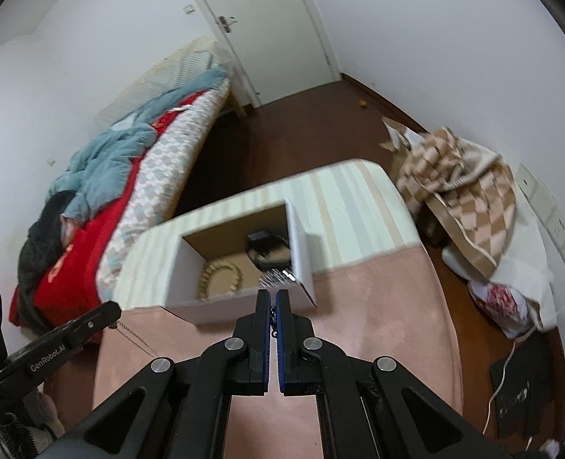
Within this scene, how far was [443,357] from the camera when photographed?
0.177 metres

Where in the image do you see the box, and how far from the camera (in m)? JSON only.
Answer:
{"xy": [300, 250], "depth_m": 0.260}

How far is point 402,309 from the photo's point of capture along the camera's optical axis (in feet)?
0.754

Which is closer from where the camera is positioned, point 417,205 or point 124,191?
point 417,205

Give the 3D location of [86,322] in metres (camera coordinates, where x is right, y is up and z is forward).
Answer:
(-0.155, -0.073, 0.129)

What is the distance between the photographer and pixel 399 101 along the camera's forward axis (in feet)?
3.750

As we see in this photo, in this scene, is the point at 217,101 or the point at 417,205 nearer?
the point at 417,205

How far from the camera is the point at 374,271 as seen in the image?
272mm

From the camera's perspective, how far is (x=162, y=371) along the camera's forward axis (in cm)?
5.8

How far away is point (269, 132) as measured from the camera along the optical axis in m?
1.667

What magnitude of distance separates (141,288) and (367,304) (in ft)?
1.344

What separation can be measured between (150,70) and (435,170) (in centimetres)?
239.0

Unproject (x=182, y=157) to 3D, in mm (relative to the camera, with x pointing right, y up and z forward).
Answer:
(-377, 275, 819)

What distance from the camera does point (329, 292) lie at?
0.277 metres

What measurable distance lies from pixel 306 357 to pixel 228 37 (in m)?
2.397

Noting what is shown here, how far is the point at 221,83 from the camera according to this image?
5.018 ft

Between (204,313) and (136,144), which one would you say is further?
(136,144)

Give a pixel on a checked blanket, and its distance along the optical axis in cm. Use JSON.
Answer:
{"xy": [463, 190], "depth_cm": 55.2}

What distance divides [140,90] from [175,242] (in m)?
2.222
